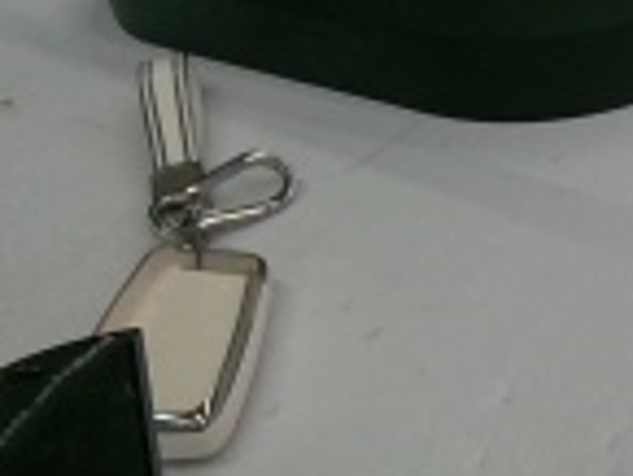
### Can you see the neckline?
No

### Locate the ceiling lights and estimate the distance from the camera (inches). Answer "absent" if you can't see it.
absent

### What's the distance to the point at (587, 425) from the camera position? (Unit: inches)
8in

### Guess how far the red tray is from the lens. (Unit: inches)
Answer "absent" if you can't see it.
absent

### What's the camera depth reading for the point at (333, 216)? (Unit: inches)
11in

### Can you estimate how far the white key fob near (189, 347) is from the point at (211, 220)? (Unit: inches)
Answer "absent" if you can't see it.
2in

